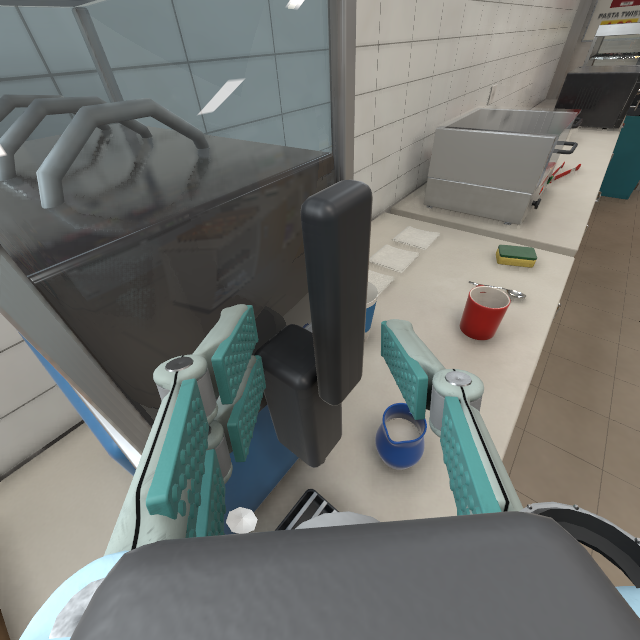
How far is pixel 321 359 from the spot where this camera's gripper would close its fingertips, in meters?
0.028

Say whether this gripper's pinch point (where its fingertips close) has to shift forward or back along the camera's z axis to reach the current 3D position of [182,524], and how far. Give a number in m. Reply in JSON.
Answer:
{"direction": "back", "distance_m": 0.077}

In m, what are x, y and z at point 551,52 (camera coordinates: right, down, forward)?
(1.827, -2.111, 2.423)

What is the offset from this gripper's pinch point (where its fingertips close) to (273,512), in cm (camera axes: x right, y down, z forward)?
(-7.0, 26.7, 32.2)

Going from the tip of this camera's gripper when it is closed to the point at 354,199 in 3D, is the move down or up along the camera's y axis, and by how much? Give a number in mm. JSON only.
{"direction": "up", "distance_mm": 62}

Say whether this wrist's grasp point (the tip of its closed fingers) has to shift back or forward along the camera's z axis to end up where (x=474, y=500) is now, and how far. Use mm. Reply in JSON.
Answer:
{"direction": "back", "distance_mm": 68}

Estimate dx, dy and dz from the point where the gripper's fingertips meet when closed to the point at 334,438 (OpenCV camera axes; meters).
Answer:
(0.012, 0.085, 0.133)

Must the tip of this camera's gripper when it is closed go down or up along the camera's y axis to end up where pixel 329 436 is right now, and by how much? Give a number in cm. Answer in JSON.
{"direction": "down", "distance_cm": 7.8}

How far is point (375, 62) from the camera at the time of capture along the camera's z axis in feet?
2.790

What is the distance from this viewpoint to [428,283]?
85.2 cm

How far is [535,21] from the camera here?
5.944 ft

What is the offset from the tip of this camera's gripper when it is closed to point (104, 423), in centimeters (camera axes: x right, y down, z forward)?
(-15.3, 5.6, 8.5)

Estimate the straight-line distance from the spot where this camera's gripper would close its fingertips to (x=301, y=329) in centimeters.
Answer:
9.0

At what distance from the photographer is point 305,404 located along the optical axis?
198 mm

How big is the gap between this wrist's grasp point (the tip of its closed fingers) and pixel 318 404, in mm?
86

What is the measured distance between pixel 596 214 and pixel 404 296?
138.18 inches

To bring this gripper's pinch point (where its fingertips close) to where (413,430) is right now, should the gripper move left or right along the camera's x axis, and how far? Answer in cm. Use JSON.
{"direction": "right", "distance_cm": 14.5}

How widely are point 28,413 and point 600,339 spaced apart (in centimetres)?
254.4

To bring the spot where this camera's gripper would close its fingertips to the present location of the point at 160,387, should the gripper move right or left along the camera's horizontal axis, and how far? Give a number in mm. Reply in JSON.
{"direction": "left", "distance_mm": 46}

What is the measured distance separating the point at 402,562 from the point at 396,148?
4.269 feet
